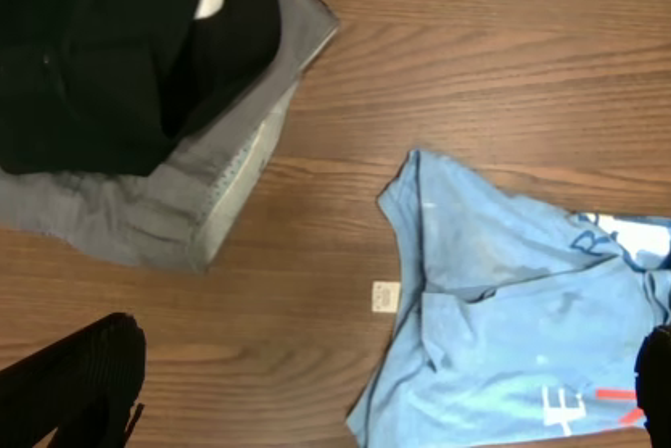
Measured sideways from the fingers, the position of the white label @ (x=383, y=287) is 1 centimetre left.
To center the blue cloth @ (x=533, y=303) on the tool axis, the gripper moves 11 centimetres right and 22 centimetres down.
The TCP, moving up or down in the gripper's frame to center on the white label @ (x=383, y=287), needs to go 22 centimetres down.
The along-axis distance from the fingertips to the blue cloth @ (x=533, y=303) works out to 26 centimetres.
